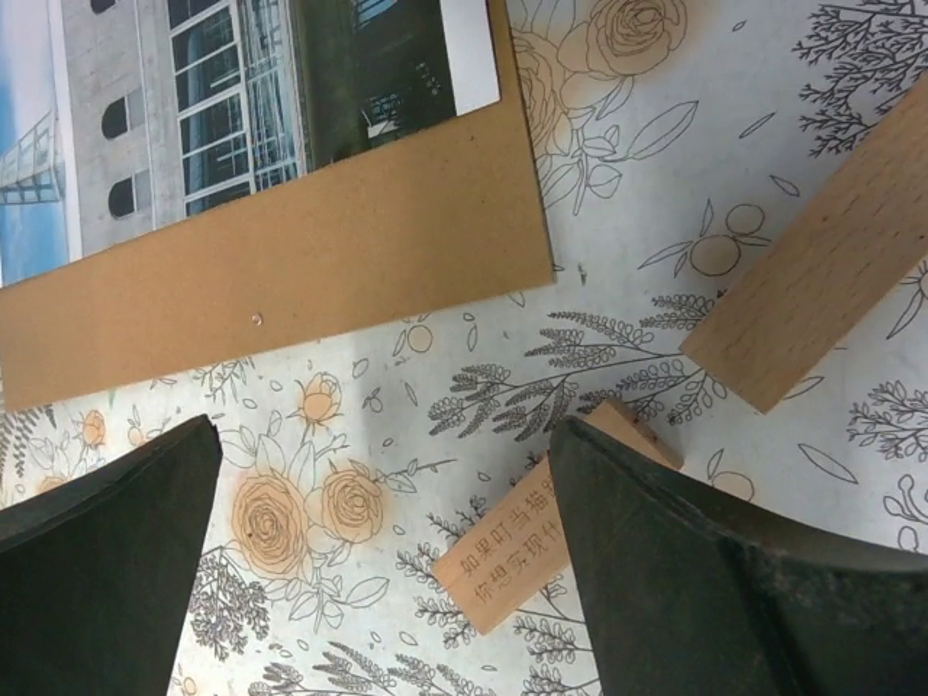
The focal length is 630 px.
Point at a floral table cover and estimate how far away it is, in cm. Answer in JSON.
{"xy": [706, 102], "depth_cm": 16.1}
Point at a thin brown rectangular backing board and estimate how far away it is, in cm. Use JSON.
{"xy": [911, 181], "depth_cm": 12.9}
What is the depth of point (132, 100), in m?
0.28
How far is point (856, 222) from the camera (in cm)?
13.4
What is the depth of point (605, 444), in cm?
12.0
